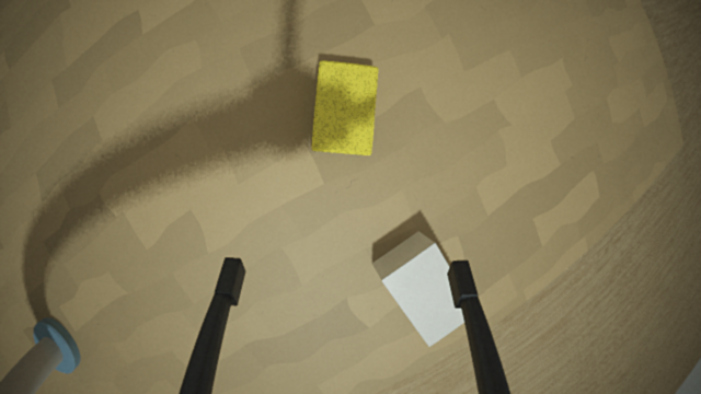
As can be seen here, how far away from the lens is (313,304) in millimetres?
340

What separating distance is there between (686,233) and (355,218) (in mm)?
2727

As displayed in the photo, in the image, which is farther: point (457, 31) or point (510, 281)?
point (510, 281)

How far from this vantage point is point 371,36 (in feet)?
1.011

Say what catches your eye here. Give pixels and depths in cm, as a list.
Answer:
- sponge [345, 108]: 28.5 cm
- block [421, 286]: 30.0 cm

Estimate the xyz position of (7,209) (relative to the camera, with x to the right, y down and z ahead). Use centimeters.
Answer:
(-49.6, 1.8, 26.6)

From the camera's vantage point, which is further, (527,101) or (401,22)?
(527,101)

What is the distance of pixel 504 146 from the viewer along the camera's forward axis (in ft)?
1.131

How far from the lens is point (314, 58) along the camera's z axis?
304mm

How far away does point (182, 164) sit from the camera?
0.987 feet

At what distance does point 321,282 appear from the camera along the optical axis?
0.338m

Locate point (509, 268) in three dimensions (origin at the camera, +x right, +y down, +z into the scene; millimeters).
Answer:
(206, 93, 369)

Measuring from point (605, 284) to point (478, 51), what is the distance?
167.8 cm

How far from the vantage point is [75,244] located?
291mm

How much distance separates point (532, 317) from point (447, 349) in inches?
45.85

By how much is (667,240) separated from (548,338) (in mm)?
1212

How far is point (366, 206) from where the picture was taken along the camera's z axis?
33.2 cm
